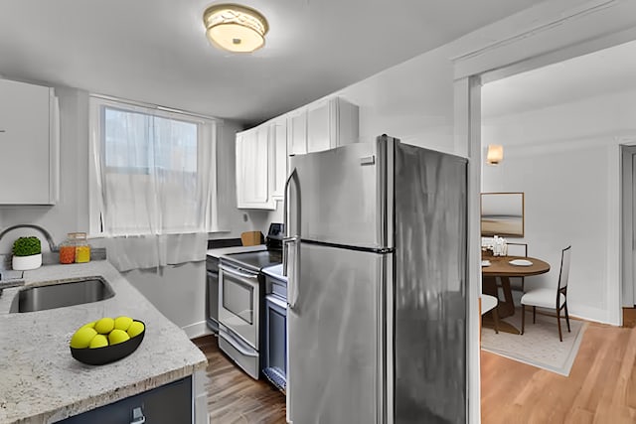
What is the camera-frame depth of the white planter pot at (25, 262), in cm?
229.7
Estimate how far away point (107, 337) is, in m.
0.979
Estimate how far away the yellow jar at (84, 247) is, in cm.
263.4
